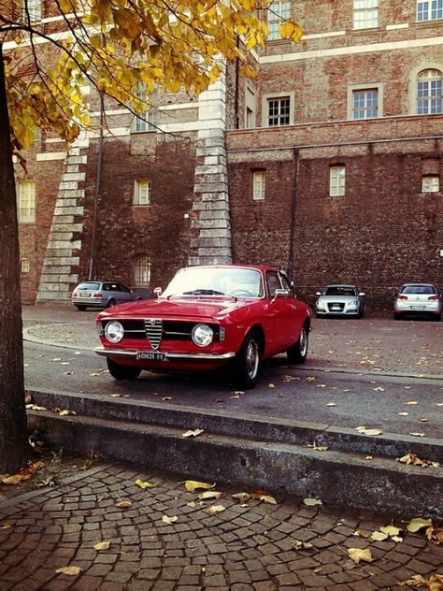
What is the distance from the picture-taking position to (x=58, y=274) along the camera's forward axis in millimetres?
30203

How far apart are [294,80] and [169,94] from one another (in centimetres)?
812

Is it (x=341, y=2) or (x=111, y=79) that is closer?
(x=111, y=79)

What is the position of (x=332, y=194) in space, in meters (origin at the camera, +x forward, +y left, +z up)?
(27.12, -5.39, 4.94)

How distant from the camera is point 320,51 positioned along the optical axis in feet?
106

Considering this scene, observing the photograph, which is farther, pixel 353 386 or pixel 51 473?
pixel 353 386

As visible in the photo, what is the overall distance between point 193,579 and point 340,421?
105 inches

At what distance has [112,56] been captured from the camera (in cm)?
696

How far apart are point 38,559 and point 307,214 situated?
25200 mm

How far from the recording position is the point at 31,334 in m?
14.3

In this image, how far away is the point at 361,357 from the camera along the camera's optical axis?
1059 centimetres

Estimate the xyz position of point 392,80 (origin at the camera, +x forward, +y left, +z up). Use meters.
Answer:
(31.09, -9.52, 11.97)

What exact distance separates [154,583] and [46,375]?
561cm

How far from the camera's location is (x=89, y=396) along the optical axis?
228 inches

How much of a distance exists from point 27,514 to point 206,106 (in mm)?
26914

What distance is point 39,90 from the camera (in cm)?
666

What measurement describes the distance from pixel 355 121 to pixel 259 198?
5.89 meters

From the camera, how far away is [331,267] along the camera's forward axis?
87.8 feet

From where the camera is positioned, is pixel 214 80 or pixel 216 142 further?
pixel 216 142

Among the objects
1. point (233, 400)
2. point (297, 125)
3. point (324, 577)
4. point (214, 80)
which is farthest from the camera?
point (297, 125)

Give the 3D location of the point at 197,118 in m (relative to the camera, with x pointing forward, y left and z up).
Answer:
(28.73, 1.23, 9.13)

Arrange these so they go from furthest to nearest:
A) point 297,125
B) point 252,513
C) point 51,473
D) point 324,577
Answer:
point 297,125
point 51,473
point 252,513
point 324,577

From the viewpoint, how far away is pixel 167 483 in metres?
4.46
